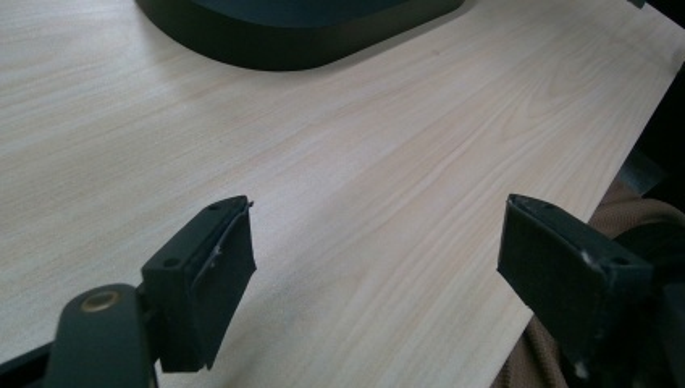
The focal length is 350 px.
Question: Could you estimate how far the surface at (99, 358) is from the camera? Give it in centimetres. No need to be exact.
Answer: Maybe 5 centimetres.

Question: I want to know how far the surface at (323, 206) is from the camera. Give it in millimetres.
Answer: 167 millimetres.

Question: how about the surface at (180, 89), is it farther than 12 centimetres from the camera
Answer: Yep.

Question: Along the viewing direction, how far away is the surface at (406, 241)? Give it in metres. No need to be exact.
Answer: Approximately 0.17 metres.

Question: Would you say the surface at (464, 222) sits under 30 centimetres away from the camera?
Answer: Yep.

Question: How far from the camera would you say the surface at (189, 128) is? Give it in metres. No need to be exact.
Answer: Maybe 0.17 metres.

